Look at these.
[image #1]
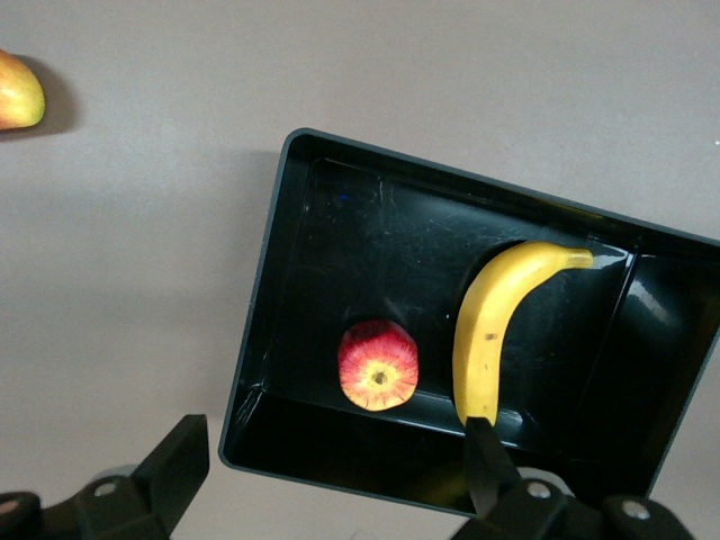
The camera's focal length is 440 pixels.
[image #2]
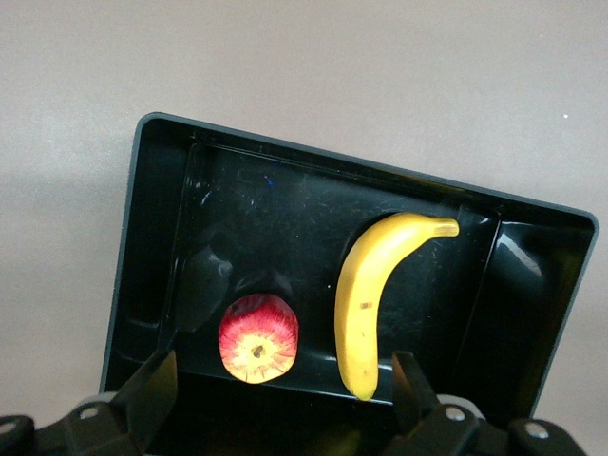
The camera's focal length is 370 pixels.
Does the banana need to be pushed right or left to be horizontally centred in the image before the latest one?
left
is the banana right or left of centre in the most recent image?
right
